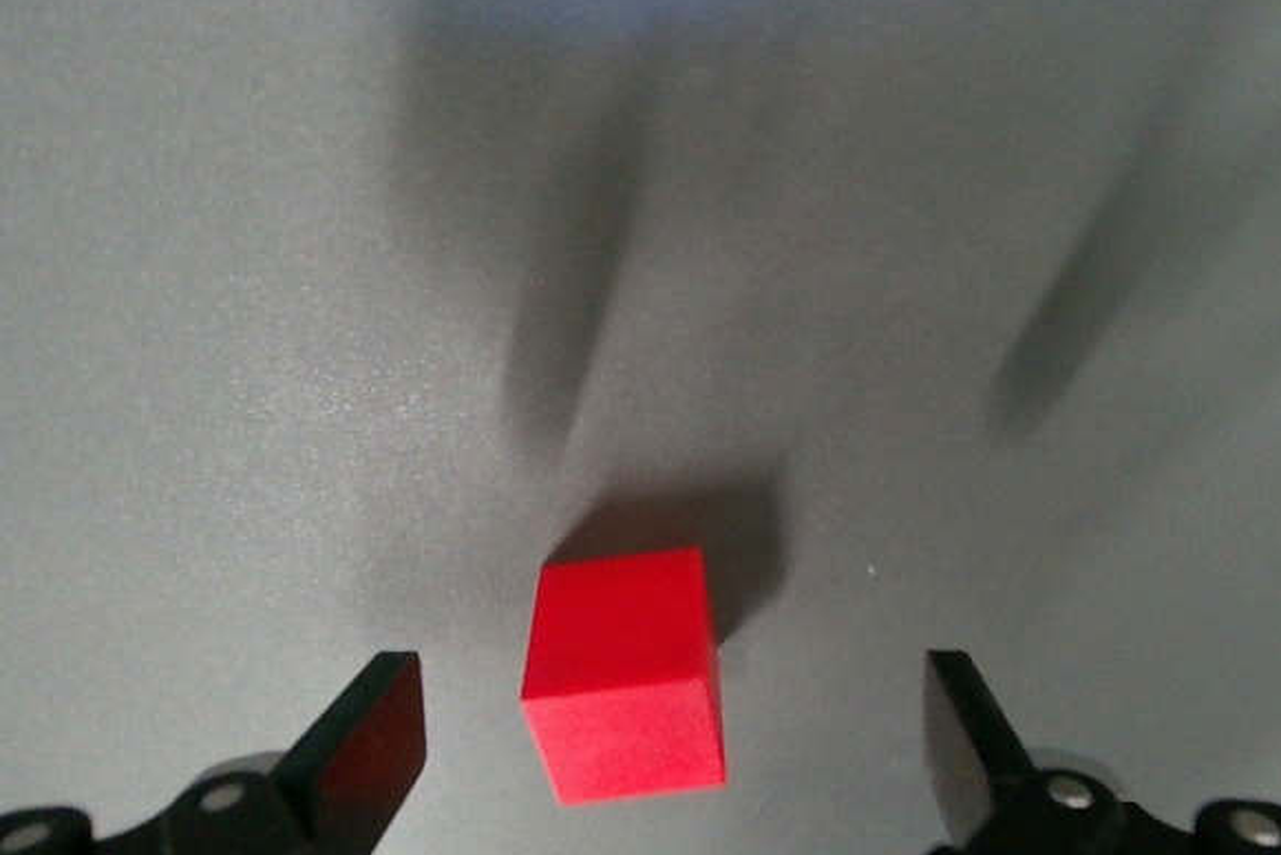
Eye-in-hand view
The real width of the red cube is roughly 35 mm.
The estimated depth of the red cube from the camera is 155 mm.
